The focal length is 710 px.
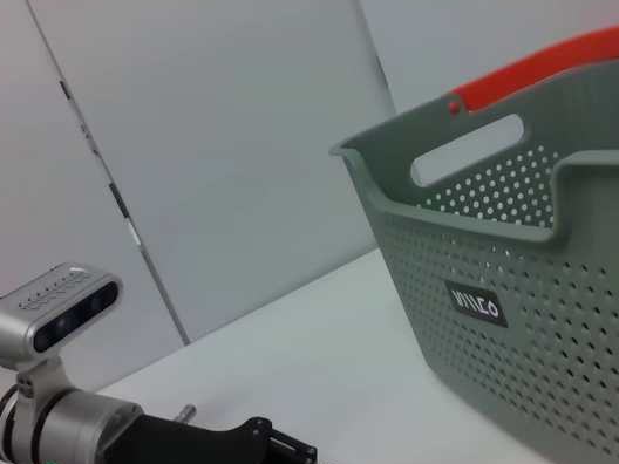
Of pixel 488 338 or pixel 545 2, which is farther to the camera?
pixel 545 2

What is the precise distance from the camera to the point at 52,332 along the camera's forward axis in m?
0.449

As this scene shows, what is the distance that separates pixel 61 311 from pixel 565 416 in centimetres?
30.4

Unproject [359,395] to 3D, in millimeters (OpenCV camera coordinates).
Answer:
(42, 137, 597)

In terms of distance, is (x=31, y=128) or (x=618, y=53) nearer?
(x=618, y=53)

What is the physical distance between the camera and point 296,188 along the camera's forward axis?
2.992 ft

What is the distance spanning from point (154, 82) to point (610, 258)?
2.152 feet

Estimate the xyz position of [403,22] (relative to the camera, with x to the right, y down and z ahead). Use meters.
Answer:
(0.112, -0.248, 0.837)

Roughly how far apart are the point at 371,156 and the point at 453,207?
0.091 m

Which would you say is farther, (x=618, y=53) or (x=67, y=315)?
(x=618, y=53)

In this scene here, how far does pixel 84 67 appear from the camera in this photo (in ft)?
2.662

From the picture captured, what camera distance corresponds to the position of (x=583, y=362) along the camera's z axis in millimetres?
340

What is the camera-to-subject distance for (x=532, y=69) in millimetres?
603

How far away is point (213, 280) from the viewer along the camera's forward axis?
0.896m

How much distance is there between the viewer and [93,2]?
0.803 m

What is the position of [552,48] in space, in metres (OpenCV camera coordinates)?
(0.206, -0.156, 0.601)

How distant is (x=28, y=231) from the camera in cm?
82.0

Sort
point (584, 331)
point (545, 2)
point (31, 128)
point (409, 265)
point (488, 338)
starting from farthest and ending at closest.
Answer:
point (31, 128) → point (545, 2) → point (409, 265) → point (488, 338) → point (584, 331)

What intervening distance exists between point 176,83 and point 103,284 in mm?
417

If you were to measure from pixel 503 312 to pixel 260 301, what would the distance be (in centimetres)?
56.1

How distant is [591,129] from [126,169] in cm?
51.5

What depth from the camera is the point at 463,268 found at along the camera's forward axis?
405mm

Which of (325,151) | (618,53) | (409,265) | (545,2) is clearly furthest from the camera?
(325,151)
